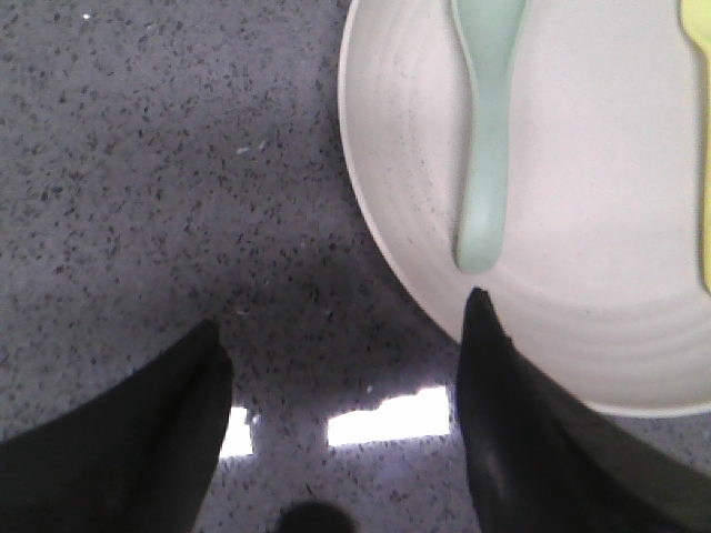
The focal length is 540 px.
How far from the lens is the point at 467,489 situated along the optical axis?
8.31 inches

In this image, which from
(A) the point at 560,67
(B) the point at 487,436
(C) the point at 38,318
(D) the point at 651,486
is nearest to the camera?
(D) the point at 651,486

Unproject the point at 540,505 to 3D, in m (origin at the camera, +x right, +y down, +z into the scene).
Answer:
(0.026, 0.038, 0.079)

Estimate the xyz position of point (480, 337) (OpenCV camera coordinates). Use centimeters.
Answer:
(2.5, 1.9, 10.8)

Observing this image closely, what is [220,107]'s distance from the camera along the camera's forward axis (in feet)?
0.73

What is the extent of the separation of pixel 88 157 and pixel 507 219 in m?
0.17

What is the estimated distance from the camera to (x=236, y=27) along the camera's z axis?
0.23 meters

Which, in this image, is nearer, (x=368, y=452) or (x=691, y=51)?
(x=368, y=452)

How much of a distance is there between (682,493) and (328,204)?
171mm

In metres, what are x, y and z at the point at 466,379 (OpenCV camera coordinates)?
(0.023, 0.029, 0.116)

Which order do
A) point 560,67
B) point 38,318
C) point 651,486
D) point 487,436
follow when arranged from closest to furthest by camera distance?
point 651,486
point 487,436
point 38,318
point 560,67

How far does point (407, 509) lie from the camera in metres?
0.21

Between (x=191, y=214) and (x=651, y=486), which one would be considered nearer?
(x=651, y=486)

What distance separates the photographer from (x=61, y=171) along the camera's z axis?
213 mm

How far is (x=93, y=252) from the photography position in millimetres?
211

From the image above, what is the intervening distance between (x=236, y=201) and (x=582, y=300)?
0.483ft

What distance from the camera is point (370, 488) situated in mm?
209

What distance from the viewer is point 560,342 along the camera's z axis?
0.22 metres

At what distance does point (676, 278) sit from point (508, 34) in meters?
0.12

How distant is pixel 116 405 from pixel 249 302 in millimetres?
132

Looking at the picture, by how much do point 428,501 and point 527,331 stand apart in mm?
77

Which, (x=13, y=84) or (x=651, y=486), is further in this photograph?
(x=13, y=84)

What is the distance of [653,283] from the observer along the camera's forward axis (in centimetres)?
22.9
